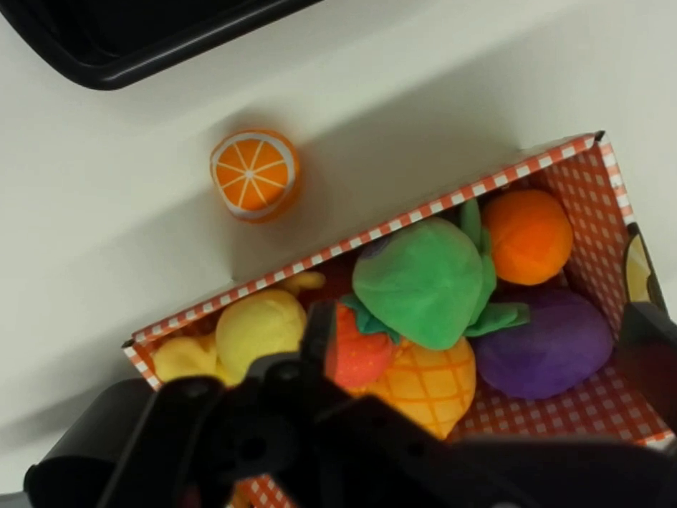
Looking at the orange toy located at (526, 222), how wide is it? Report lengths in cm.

About 4.5 cm

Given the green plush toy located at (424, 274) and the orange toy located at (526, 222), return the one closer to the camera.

The green plush toy

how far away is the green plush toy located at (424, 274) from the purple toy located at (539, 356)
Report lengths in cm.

About 10.4 cm

